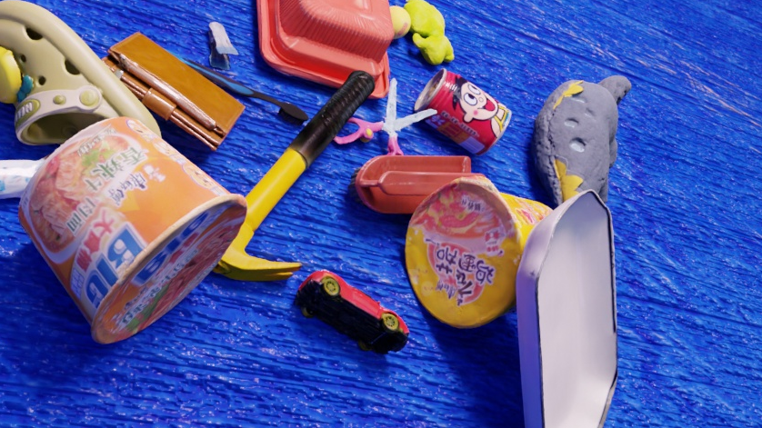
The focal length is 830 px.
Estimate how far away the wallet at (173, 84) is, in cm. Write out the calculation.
Edge pixels: (110, 47), (230, 130)
Actual size across the view: about 13.6 cm
Size in the image = sqrt((230 - 110)^2 + (130 - 47)^2) = 146 px
Depth = focal length * actual size / size in the image = 830 * 13.6 / 146 = 77.3 cm
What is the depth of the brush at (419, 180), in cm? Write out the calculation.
Edge pixels: (355, 173), (469, 175)
Actual size across the view: about 11.6 cm
Size in the image = sqrt((469 - 355)^2 + (175 - 173)^2) = 114 px
Depth = focal length * actual size / size in the image = 830 * 11.6 / 114 = 84.5 cm
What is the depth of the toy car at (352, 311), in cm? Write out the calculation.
Edge pixels: (300, 284), (405, 344)
Actual size across the view: about 10.7 cm
Size in the image = sqrt((405 - 300)^2 + (344 - 284)^2) = 121 px
Depth = focal length * actual size / size in the image = 830 * 10.7 / 121 = 73.4 cm
